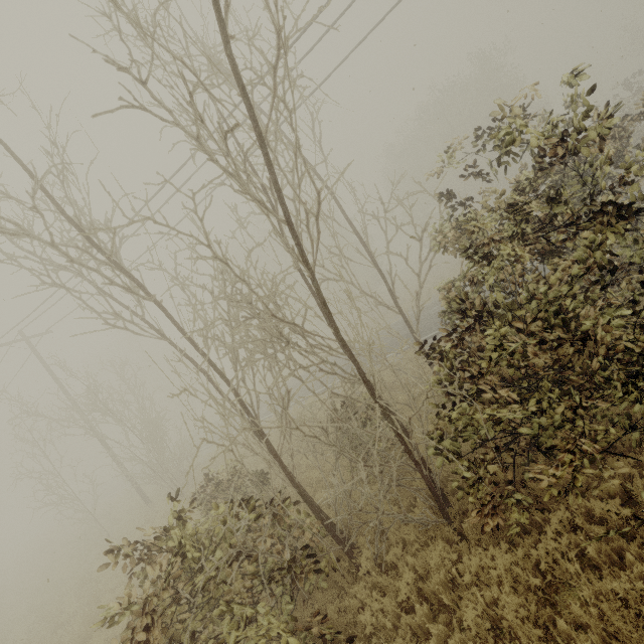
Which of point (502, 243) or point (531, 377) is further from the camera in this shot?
point (531, 377)

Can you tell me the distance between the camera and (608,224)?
3023 mm

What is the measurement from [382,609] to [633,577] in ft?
12.3

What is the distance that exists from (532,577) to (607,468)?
2113 millimetres

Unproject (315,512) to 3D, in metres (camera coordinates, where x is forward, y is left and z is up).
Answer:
(6.17, 0.13, -3.65)

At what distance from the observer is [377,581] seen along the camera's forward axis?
19.4 ft

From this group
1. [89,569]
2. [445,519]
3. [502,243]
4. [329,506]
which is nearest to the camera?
[502,243]

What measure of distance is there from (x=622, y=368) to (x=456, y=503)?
4.01 metres

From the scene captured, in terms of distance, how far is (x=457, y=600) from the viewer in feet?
16.0

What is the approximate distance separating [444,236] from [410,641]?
6.58 m

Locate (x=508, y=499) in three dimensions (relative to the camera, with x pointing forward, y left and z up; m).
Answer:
(5.28, -3.06, -2.91)

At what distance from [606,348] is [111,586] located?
672 inches

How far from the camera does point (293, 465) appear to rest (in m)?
7.25

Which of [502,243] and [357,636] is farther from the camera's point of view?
[357,636]

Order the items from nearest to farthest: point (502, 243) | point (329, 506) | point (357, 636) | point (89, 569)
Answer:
1. point (502, 243)
2. point (357, 636)
3. point (329, 506)
4. point (89, 569)

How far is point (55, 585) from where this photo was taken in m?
15.8

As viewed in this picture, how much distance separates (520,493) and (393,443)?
169 inches

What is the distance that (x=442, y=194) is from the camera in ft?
21.1

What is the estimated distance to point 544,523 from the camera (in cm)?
517

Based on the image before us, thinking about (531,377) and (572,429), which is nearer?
(572,429)
